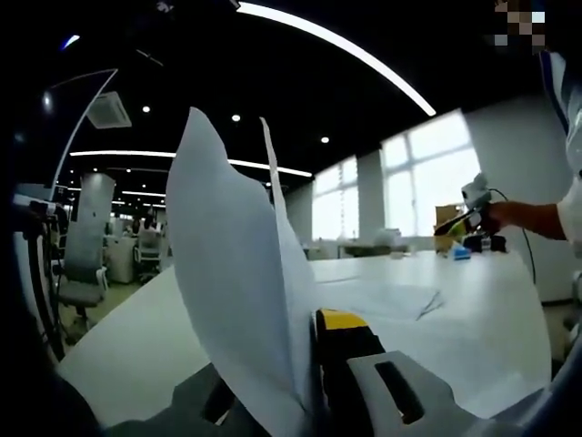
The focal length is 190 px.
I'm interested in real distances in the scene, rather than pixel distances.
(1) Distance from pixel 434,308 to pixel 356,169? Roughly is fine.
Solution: around 3.8 metres
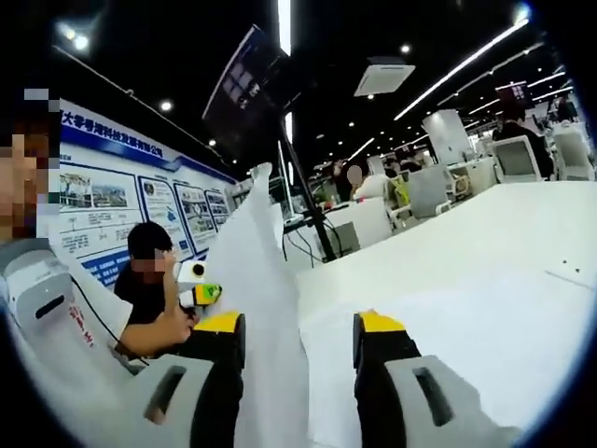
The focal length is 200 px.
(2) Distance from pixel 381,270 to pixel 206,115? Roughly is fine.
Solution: around 1.0 metres
